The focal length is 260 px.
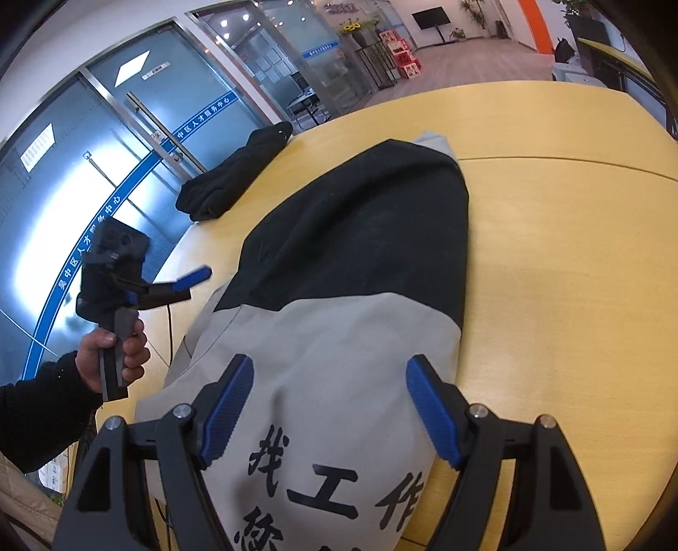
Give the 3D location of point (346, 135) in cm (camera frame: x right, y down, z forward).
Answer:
(3.4, -31.6, 45.9)

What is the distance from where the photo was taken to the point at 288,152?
0.606 m

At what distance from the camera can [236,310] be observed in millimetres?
214

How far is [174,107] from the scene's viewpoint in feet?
4.253

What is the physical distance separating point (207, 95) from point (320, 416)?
2.321 m

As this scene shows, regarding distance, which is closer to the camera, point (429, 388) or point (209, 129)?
point (429, 388)

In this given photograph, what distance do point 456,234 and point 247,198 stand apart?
50.7 centimetres

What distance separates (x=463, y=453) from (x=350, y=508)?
7.4 centimetres

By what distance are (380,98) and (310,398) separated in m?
4.007

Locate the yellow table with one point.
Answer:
[572,263]

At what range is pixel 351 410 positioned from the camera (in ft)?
0.432

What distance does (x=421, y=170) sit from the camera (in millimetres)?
196

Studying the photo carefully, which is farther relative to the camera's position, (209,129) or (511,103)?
(209,129)

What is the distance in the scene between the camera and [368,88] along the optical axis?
120.72 inches

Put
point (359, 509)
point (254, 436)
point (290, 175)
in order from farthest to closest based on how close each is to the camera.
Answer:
point (290, 175), point (254, 436), point (359, 509)

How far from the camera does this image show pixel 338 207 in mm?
203

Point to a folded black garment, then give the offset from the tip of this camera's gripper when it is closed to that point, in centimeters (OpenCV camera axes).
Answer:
(233, 174), offset (-25.1, -34.2, 46.9)

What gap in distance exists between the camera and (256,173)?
0.643 metres

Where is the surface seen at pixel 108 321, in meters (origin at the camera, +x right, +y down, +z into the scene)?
(-0.201, 0.027, 0.173)
